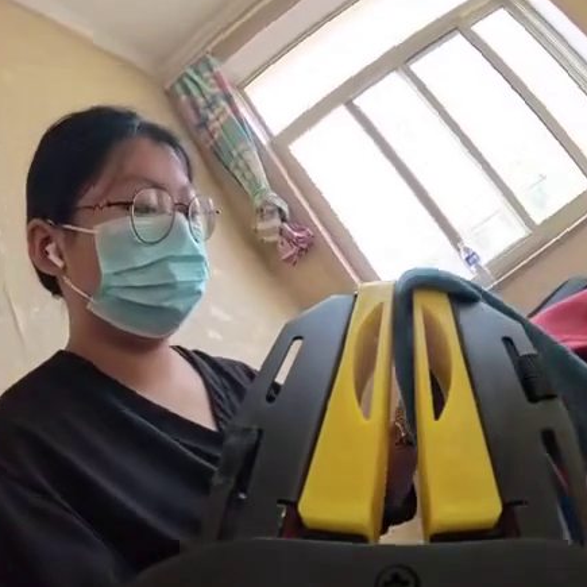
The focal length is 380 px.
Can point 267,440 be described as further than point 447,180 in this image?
No

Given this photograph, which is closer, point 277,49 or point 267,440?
point 267,440

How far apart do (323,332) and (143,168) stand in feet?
1.080

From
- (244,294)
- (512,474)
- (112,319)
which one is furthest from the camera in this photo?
(244,294)

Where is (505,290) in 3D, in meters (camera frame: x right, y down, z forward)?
(0.997, -0.014, 1.603)

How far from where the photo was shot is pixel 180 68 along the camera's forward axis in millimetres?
2243

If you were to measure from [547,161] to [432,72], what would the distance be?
2.752 feet

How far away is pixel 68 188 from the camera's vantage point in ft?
1.119

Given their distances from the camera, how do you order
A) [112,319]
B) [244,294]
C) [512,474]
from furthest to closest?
[244,294] → [112,319] → [512,474]

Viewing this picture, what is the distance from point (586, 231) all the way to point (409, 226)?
90.7 centimetres

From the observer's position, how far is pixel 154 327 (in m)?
0.377

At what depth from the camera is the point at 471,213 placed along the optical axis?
5.820 ft

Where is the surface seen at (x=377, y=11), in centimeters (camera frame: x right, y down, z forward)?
(42.9, -181.9, 201.6)

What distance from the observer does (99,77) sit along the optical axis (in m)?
1.806

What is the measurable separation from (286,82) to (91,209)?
2.328 metres

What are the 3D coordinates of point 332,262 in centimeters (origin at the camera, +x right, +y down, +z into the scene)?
(19.3, -15.7, 191.0)

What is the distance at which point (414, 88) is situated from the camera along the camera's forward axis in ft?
6.189

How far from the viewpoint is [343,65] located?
83.02 inches

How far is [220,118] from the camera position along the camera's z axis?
6.681 feet

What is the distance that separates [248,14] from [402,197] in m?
1.540

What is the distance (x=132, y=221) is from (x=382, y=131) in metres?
1.940

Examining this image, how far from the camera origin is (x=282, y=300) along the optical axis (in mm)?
1922

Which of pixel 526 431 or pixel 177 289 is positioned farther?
pixel 177 289
